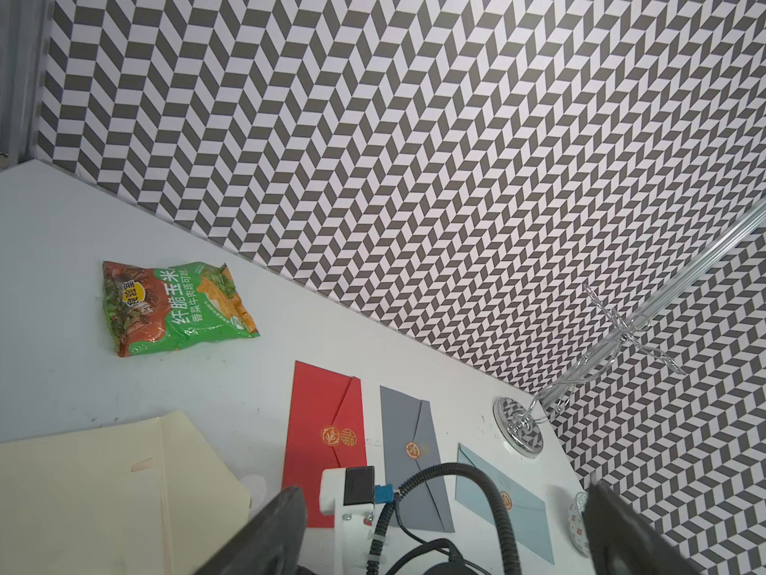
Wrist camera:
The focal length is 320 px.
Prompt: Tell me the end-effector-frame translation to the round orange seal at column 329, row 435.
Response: 5.5 inches to the left / 10.5 inches down / 10.6 inches forward

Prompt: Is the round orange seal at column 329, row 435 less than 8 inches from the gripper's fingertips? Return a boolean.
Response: False

